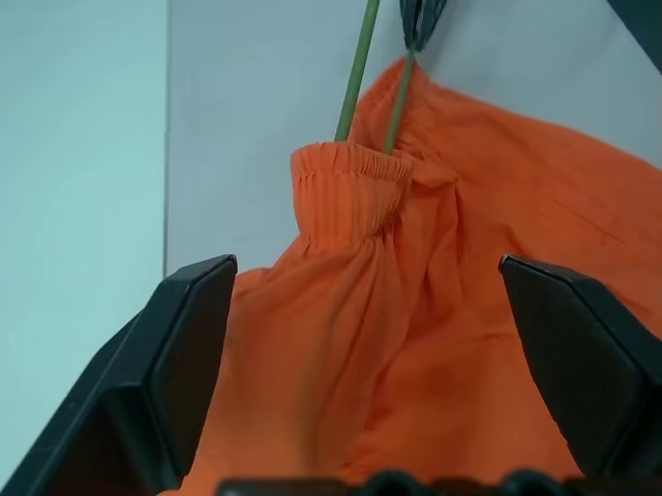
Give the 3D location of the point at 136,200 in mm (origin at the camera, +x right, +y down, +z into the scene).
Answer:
(-190, -48, 402)

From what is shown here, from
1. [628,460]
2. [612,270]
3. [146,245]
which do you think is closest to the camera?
[628,460]

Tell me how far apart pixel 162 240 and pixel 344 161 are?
27.3 cm

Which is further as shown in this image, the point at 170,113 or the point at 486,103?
the point at 170,113

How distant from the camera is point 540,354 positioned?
8.7 cm

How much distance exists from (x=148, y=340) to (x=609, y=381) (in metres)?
0.075

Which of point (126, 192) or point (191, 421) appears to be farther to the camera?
point (126, 192)

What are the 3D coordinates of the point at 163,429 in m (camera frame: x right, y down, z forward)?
(-0.026, 0.028, 0.064)

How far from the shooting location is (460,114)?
280 millimetres

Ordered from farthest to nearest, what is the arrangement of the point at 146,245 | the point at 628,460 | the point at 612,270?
the point at 146,245 > the point at 612,270 > the point at 628,460

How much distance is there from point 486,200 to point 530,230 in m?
0.032

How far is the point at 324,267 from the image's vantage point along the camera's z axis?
13.3 centimetres

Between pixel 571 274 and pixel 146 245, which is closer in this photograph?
pixel 571 274

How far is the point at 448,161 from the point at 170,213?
251 millimetres

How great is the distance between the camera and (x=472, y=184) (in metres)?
0.264

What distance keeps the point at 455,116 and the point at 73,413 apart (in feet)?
0.917

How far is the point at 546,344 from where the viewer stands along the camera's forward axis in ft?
0.278

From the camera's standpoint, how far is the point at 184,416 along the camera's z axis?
0.228 ft

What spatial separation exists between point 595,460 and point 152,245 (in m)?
0.366

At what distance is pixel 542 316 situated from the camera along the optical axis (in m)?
0.087

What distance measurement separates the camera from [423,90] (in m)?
0.293

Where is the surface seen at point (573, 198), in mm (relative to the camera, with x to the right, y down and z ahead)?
(144, -30, 240)

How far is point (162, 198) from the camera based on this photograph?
15.36 inches
